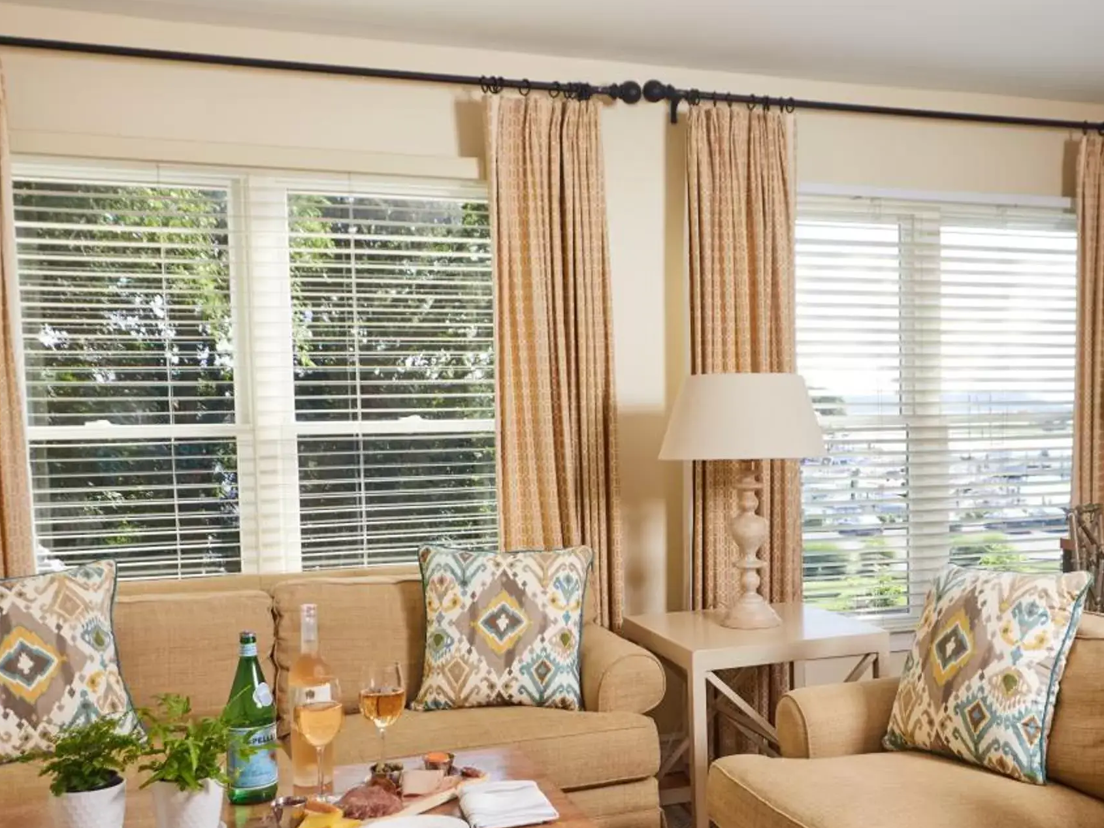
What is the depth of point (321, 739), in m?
2.189
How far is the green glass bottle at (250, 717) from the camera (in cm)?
227.7
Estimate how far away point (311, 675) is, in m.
2.199
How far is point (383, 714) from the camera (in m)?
2.248
